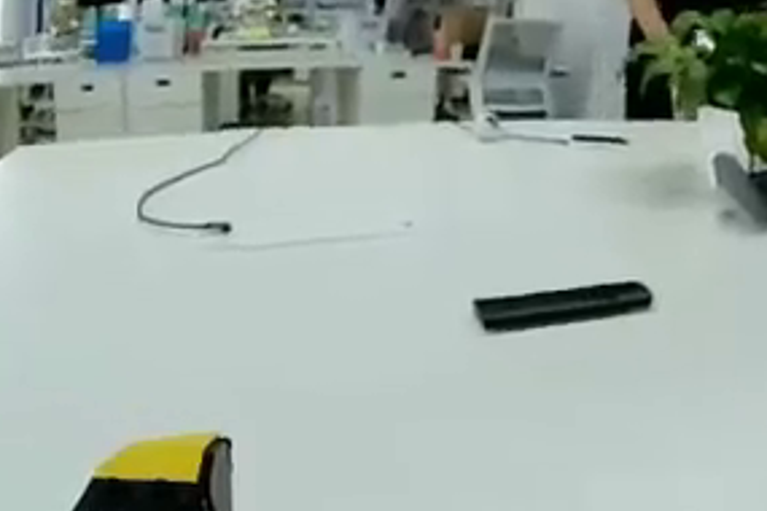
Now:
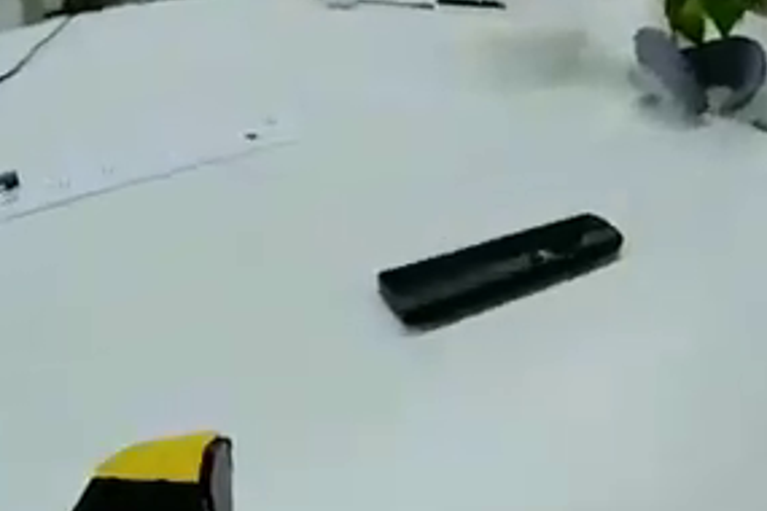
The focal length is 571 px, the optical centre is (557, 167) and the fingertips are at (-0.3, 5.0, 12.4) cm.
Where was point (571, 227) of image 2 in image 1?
[623, 287]
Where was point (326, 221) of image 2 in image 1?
[449, 281]
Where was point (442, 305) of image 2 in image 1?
[517, 319]
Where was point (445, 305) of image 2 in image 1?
[520, 320]
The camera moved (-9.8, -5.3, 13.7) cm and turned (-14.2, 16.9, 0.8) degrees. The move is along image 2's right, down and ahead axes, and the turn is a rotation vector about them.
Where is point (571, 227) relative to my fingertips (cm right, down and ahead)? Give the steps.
In image 1: (623, 287)
Lens distortion: small
With the camera's turn undone = (623, 287) rotated by (14.2, -16.9, -0.8) degrees = (453, 143)
Parallax in x = 453 - 571 = -118 px
Pixels from centre = 453 - 557 = -104 px
Depth = (focal length · move right - pixels from centre · move ahead) / parallax = (571 · (-9.8) - (-104) · 13.7) / (-118) = (-5595.8 - (-1424.8)) / (-118) = -4171 / (-118) = 35.3 cm
Right of the camera = (x - centre x) · depth / focal length = (571 - 557) · 35.3 / 571 = 0.9 cm
Down from the camera = (y - centre y) · depth / focal length = (227 - 167) · 35.3 / 571 = 3.7 cm
Offset = (right, down, depth) - fingertips = (0.9, 3.7, 35.3) - (-0.3, 5.0, 12.4) = (1.2, -1.3, 22.9) cm
Between the fingers? no
